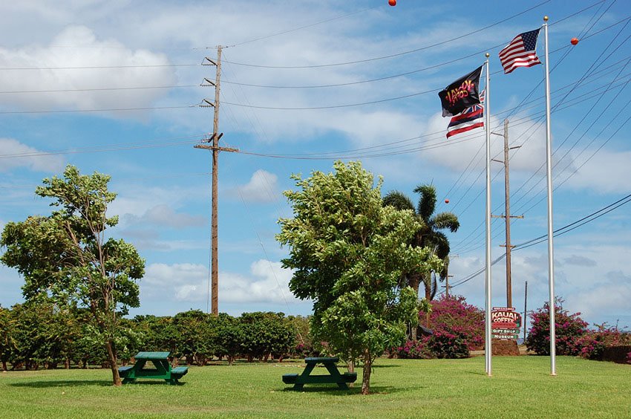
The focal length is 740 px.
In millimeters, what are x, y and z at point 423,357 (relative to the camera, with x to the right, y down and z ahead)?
(5741, 7871, 39375)

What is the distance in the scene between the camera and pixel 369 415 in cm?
1417

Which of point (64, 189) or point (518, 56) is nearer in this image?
point (64, 189)

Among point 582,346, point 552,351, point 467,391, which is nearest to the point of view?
point 467,391

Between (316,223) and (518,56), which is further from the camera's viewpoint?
(518,56)

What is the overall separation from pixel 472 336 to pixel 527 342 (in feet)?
19.2

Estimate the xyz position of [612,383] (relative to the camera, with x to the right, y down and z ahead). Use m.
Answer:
(8.02, 4.71, 20.05)

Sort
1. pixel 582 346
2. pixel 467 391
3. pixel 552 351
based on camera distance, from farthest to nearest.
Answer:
pixel 582 346 → pixel 552 351 → pixel 467 391

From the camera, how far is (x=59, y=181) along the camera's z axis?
20.7 m

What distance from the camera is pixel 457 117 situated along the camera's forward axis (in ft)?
87.7

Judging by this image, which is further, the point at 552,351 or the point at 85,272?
the point at 552,351

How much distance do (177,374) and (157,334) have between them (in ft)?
39.4

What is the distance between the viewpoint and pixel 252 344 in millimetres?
35844

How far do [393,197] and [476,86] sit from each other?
16.9 metres

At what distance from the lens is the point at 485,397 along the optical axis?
54.4ft

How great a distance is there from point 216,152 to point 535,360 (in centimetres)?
1970

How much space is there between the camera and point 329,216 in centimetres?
1875

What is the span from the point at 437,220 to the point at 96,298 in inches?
1033

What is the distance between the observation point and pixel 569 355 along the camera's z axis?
136ft

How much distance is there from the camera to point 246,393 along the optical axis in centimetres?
1873

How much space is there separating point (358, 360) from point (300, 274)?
8.99ft

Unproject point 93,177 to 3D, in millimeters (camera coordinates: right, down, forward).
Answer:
(-6337, -902, 21188)

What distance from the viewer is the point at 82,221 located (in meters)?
21.0
